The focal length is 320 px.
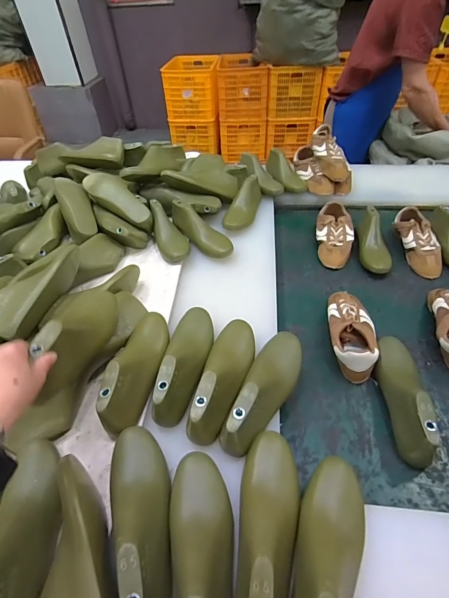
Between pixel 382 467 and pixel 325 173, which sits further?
pixel 325 173

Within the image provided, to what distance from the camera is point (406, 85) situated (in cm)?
114.9

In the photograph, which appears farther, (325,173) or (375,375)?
(325,173)

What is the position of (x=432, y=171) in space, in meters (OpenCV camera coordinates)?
(0.744, -0.459, 1.158)

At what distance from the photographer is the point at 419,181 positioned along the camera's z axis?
1190mm

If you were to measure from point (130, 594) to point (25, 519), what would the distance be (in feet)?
0.55

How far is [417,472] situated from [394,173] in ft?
3.65

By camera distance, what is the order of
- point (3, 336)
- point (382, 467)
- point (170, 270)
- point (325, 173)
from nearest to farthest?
point (382, 467)
point (3, 336)
point (170, 270)
point (325, 173)

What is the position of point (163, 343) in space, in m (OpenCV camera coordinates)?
(-0.115, 0.084, 0.608)

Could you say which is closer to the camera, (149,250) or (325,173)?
(149,250)

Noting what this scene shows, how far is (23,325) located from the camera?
0.59 m

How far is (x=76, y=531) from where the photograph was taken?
0.37 metres

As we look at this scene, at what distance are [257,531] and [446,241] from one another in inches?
34.65

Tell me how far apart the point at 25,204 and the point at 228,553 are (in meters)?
0.89

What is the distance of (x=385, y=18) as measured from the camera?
1.10m

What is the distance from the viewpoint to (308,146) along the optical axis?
1.11 meters

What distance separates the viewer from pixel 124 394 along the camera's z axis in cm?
50.8

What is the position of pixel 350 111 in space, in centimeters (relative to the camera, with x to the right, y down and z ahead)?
(51.8, -77.1, 133.2)

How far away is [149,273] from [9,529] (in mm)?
539

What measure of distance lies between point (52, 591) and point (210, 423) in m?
0.25

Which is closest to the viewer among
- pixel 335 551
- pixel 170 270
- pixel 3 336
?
pixel 335 551

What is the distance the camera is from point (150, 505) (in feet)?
1.34

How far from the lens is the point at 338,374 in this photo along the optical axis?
0.64 m
